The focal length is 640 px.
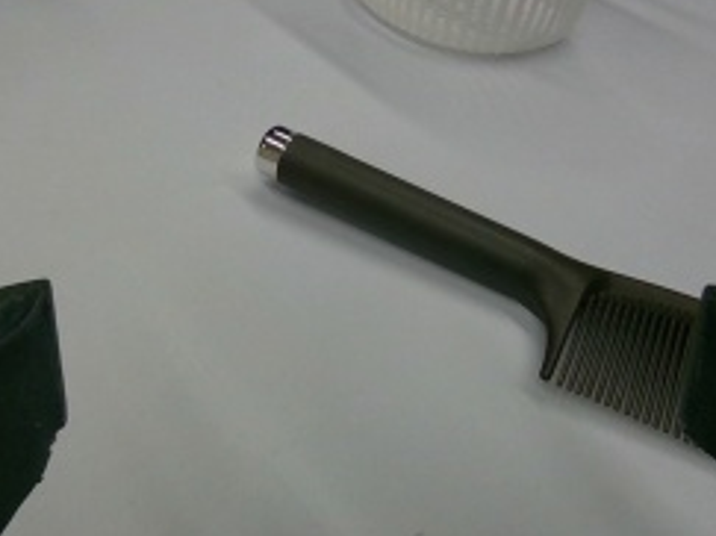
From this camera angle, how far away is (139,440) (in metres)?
0.16

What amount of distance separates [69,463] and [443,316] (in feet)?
0.37

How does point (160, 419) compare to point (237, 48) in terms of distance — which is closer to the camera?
point (160, 419)

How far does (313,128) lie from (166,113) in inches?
2.37

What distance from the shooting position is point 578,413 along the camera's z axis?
7.11 inches

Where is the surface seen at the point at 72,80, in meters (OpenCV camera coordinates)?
(-0.122, -0.080, 0.265)

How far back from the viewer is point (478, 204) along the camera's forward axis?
23.5 centimetres

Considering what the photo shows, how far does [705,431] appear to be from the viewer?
3.49 inches

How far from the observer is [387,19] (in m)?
0.31

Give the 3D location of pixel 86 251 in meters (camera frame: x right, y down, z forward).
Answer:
(-0.088, -0.005, 0.201)

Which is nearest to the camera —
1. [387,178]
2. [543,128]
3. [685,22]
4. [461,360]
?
[461,360]

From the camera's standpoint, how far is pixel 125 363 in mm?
175

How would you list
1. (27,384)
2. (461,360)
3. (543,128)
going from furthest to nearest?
(543,128), (461,360), (27,384)

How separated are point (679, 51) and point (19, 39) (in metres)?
0.32

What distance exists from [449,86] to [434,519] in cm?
19.4

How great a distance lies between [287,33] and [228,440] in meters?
0.21

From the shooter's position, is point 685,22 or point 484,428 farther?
point 685,22

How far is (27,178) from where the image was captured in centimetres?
22.1

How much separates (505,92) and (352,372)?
16.5 centimetres

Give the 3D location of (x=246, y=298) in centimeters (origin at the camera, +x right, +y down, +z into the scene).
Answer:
(-3.5, 1.0, 19.5)

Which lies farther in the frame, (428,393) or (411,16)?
(411,16)

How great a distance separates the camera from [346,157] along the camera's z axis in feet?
0.70

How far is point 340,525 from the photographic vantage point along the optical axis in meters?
0.15
